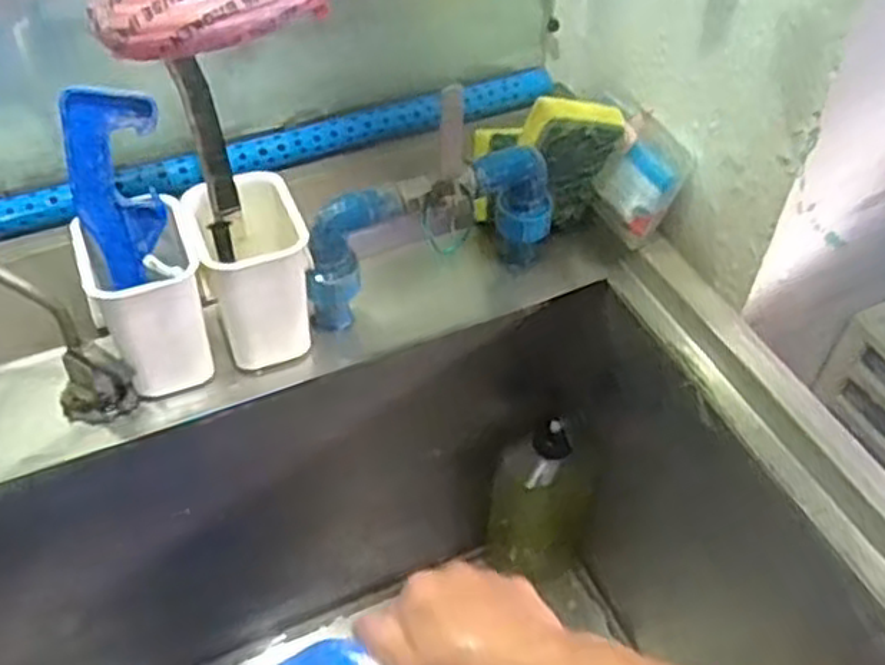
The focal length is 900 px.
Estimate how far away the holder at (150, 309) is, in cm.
62.2
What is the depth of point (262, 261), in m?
0.617
